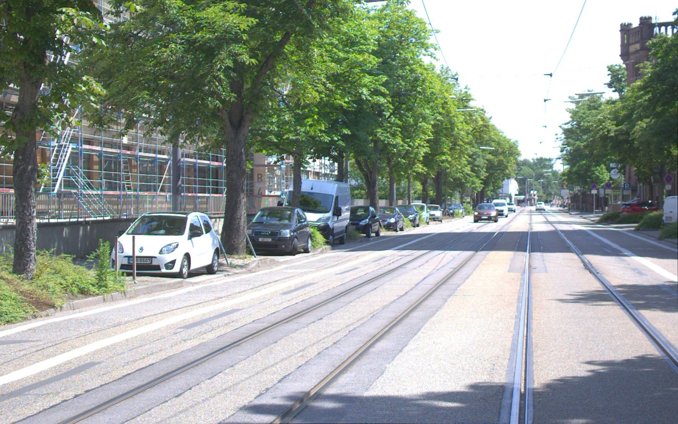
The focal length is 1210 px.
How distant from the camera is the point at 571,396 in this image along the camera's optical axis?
964cm

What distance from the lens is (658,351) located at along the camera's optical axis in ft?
40.6

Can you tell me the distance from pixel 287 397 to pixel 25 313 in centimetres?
850

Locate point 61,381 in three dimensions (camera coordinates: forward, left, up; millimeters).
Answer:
(10764, 2451, -1534)

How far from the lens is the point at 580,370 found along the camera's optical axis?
11026 mm

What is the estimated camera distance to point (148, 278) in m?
24.5

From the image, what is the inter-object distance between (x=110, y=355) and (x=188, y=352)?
800 millimetres

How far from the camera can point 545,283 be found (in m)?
22.9

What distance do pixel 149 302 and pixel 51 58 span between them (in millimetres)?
4266

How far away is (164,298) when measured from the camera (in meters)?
20.6

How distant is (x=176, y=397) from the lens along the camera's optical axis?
9.55m

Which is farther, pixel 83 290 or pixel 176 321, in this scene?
pixel 83 290

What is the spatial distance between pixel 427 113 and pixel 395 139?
563 inches

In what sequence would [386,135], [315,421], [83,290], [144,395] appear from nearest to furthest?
[315,421] → [144,395] → [83,290] → [386,135]

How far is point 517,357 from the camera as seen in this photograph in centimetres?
1203

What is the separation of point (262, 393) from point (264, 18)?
20.9 m

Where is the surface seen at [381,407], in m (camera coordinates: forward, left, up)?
(9.04, -0.34, -1.48)

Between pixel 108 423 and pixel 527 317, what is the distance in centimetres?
873

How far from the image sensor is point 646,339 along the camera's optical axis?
13.5 meters

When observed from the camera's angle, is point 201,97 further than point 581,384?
Yes

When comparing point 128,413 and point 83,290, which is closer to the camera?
point 128,413

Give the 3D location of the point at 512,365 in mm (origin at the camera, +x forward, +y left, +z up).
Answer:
(11348, -1647, -1465)

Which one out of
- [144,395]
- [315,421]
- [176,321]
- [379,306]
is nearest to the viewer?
[315,421]
